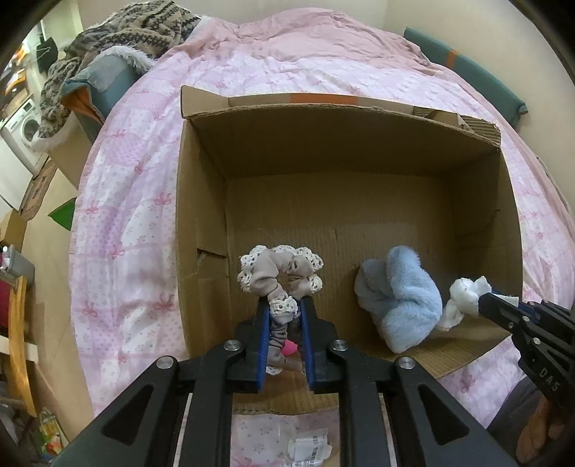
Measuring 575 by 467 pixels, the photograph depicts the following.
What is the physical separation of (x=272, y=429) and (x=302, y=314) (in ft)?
0.485

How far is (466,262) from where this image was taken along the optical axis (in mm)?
200

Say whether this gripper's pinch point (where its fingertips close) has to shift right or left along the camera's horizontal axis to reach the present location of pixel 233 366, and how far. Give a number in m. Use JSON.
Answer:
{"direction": "left", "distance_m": 0.018}

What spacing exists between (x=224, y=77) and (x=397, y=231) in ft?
1.692

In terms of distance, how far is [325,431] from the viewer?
5.95 inches

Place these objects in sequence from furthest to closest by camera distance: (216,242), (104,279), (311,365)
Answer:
(104,279)
(216,242)
(311,365)

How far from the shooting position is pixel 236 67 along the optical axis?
454mm

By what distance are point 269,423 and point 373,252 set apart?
196 millimetres

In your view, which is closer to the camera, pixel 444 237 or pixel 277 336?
pixel 277 336

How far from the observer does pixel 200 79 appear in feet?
1.267

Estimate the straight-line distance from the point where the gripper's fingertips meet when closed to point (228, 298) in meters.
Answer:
0.085

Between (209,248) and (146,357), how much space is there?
140mm

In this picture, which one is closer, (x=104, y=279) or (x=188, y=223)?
(x=188, y=223)

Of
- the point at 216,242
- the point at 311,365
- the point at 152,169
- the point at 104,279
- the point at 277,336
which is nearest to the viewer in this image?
the point at 311,365

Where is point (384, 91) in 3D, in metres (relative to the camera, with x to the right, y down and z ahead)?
(0.260, -0.401, 0.434)

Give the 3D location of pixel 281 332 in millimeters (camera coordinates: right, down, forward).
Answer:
(-2, 45, 108)

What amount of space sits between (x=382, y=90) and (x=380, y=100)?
0.913 feet

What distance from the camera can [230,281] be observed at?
0.667 feet

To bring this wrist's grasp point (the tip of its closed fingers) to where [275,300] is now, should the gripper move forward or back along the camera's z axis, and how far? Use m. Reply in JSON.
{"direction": "back", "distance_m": 0.023}

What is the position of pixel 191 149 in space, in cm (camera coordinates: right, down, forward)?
(-5.9, -6.0, 12.2)

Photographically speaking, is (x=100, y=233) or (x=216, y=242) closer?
(x=216, y=242)

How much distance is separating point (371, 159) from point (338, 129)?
0.213 feet

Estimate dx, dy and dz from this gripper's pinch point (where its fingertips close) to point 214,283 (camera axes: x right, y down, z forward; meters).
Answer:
(-0.053, -0.006, 0.027)

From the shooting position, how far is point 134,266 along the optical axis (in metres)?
0.210

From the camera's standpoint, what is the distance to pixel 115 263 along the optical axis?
8.30 inches

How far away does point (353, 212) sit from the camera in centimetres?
21.5

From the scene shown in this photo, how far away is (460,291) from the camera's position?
0.135m
